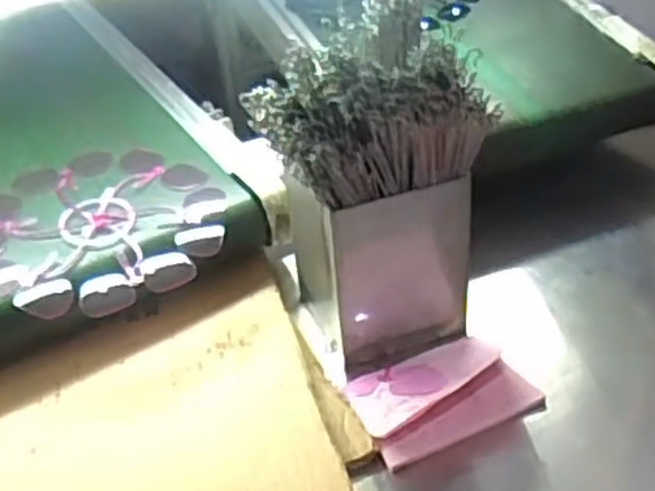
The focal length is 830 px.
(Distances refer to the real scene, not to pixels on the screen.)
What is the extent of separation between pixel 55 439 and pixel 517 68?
2.480 feet

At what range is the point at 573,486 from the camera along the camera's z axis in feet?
2.522

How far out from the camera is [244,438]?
795mm

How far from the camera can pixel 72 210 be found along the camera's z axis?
960 millimetres

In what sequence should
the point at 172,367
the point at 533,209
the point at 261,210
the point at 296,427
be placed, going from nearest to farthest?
1. the point at 296,427
2. the point at 172,367
3. the point at 261,210
4. the point at 533,209

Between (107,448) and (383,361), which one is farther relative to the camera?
(383,361)

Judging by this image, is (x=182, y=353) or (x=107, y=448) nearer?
(x=107, y=448)

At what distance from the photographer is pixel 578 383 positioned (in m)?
0.841

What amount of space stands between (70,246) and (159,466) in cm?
28.0

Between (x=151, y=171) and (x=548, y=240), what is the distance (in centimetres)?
58.4

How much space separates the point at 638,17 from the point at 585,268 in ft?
2.120

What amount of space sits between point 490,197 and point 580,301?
0.736 ft

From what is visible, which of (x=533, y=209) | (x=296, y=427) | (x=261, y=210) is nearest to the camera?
(x=296, y=427)

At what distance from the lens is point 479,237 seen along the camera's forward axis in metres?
1.156

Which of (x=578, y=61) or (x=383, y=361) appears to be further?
(x=578, y=61)

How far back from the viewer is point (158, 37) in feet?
4.034

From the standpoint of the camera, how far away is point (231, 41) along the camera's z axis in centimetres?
126.5

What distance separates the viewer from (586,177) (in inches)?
46.18

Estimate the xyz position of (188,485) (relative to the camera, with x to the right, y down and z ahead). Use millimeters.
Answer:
(-126, 216, 752)

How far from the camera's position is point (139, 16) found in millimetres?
1219

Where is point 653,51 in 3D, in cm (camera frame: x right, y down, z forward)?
(46.5, -27.7, 118.0)

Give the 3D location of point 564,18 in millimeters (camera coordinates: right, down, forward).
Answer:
(370, -353, 1290)

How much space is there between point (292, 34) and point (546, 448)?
770 millimetres
